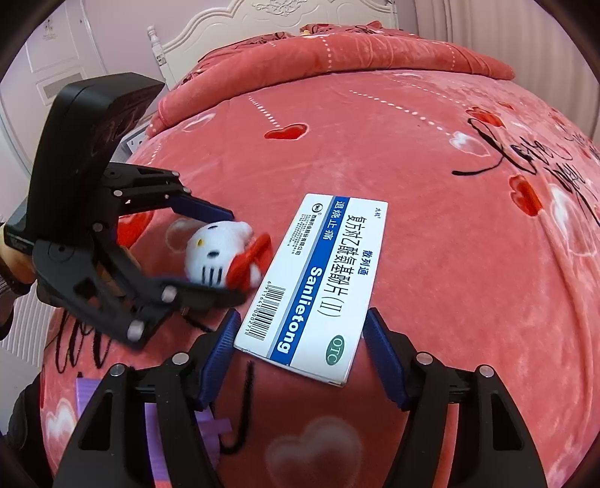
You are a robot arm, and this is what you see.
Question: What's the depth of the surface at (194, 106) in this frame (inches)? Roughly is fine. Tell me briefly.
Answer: About 18 inches.

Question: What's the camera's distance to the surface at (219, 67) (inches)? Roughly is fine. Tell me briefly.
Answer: Roughly 17 inches from the viewpoint.

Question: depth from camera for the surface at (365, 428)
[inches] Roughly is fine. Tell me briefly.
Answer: Somewhere near 3 inches.

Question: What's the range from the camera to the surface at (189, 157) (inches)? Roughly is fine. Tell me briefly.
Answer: Looks like 12 inches.

